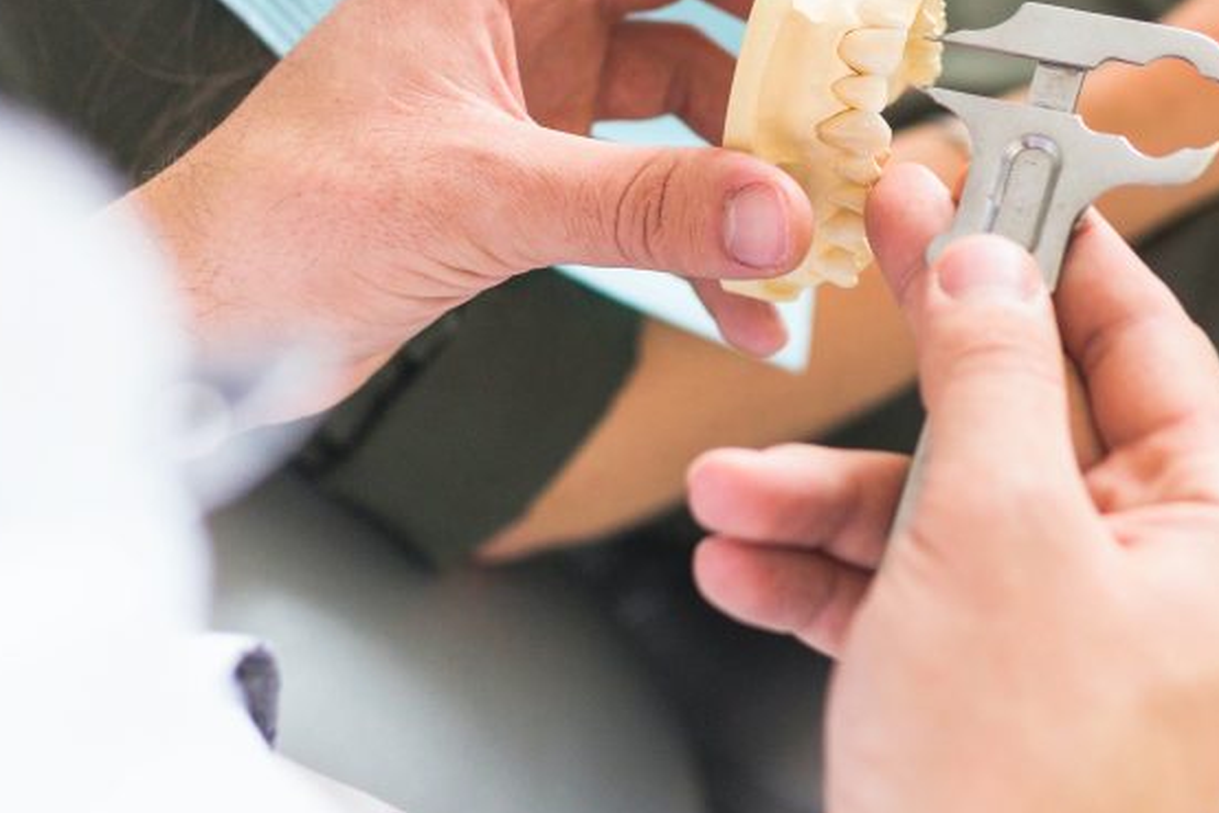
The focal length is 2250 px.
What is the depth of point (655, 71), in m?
0.41
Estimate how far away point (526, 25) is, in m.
0.40
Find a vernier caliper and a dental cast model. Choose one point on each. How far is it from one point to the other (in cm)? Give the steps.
Vernier caliper: pixel (1050, 132), depth ≈ 37.1 cm
Dental cast model: pixel (829, 88), depth ≈ 36.9 cm
Gap in the image plane ≈ 3.7 cm
Depth gap = 37.1 - 36.9 = 0.2 cm
Straight-line distance = √(gap in the image plane² + depth gap²) = √(3.7² + 0.2²) = 3.7 cm
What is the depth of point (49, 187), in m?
0.37
